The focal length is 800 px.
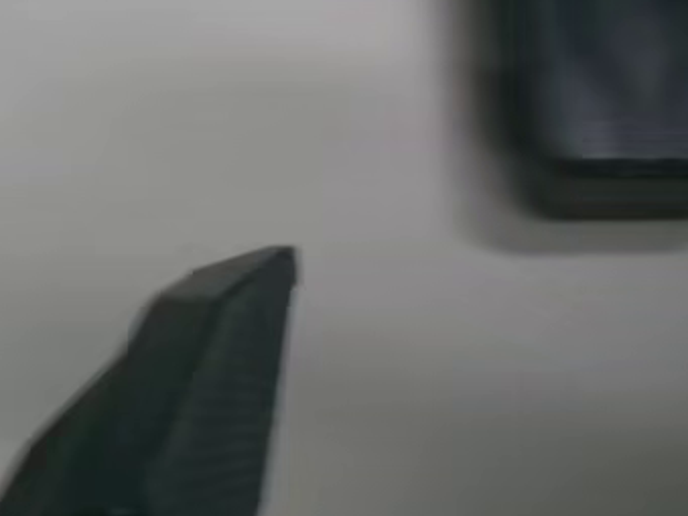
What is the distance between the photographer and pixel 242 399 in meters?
0.081

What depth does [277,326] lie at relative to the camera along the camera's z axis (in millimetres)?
95

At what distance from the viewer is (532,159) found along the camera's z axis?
221 millimetres

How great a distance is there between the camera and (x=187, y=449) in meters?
0.067

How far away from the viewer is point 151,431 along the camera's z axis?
6.6 centimetres

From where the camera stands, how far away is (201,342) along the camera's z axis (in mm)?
74

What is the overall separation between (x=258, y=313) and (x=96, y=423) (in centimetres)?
2.4

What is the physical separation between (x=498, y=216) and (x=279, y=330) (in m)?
0.139

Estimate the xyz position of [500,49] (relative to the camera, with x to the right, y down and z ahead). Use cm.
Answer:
(4.8, -6.4, 23.9)

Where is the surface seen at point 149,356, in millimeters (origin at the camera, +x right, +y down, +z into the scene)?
(-17, 9, 74)

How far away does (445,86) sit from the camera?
240mm

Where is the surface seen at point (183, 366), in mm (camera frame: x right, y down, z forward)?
(-13, 9, 71)

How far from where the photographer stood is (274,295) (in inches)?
3.69

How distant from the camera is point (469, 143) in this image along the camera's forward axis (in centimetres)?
23.4
